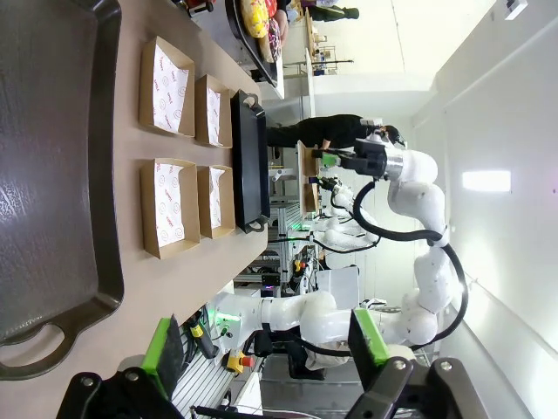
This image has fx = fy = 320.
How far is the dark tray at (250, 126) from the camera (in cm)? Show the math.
Actual size ~ 41.6 cm
Opposite edges: (247, 94), (253, 230)
Size in the image = sqrt((253 - 247)**2 + (230 - 94)**2) = 136 px
Depth = focal length * actual size / size in the image = 320 * 41.6 / 136 = 97.9 cm
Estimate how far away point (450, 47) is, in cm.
346.0
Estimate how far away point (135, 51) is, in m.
0.389
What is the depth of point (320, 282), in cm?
282.4
